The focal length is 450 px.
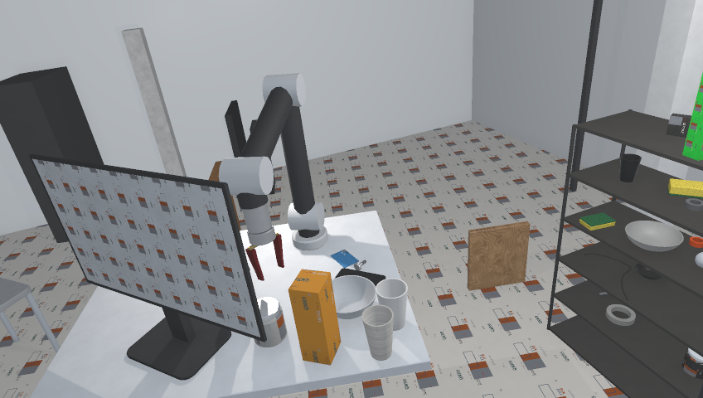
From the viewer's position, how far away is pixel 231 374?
40.93 inches

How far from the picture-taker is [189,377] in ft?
3.41

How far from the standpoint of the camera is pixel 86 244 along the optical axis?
111.9cm

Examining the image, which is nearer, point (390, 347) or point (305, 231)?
point (390, 347)

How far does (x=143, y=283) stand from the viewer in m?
1.08

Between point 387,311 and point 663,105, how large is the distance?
1781 millimetres

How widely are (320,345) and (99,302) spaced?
0.75 meters

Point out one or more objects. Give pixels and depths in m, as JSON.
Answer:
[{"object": "box", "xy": [315, 316], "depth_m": 0.971}, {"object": "jar", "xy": [272, 322], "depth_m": 1.067}, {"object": "monitor", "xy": [159, 254], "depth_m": 0.985}, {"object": "card", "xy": [344, 258], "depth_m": 1.403}]

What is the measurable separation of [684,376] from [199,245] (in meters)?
1.82

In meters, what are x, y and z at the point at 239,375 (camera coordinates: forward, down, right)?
(1.035, 0.402, -0.254)

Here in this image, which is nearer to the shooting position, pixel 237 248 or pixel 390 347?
pixel 237 248

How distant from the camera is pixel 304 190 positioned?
1.39m

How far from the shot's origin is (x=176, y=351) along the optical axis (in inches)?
43.58

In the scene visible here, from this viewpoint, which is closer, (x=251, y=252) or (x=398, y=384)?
(x=251, y=252)

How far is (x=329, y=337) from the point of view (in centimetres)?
101.4

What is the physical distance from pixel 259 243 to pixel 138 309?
1.557 feet

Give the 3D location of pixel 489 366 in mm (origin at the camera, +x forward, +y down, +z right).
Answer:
(2095, 771, 637)

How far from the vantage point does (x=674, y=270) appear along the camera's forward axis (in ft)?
5.21
